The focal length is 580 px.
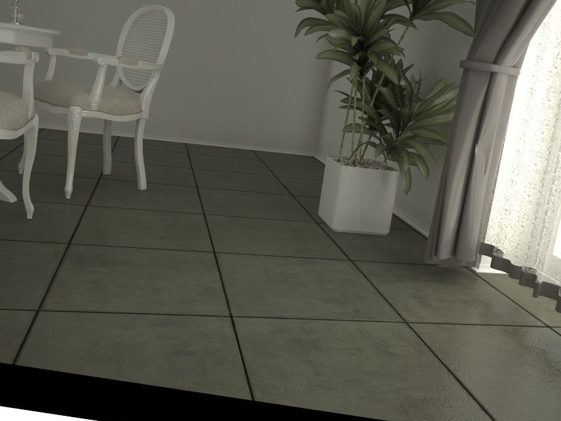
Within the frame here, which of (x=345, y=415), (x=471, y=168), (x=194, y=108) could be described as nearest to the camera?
(x=345, y=415)

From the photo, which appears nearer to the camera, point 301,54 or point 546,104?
point 546,104

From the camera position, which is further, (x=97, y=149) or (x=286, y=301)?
(x=97, y=149)

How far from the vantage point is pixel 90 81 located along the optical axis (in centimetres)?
499

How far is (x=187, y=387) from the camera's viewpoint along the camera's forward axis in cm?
150

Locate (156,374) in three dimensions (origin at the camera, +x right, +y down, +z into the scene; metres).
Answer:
(-0.32, 0.42, 1.53)

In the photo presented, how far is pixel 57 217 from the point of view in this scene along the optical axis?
8.76 feet

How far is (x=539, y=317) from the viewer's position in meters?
2.27

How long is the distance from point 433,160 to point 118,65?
1674 mm

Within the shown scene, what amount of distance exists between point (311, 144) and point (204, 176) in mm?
1811

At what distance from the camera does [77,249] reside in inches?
91.1

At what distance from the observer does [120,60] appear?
117 inches

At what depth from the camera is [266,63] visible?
17.2 feet

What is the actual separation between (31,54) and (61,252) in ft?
2.50

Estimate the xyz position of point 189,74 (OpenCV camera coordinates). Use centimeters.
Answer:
(-82, -122, 513)

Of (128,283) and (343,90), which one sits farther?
(343,90)

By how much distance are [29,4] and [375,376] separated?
443 cm

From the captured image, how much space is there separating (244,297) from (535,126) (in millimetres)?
1343

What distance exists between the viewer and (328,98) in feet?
17.5

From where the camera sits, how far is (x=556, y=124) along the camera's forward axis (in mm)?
2146

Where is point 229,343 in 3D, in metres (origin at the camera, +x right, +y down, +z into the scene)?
(-0.15, 0.39, 1.74)

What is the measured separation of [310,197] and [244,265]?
4.85 feet

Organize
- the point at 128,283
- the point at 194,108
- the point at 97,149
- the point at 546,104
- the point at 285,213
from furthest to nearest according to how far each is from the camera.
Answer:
the point at 194,108 > the point at 97,149 > the point at 285,213 > the point at 546,104 > the point at 128,283
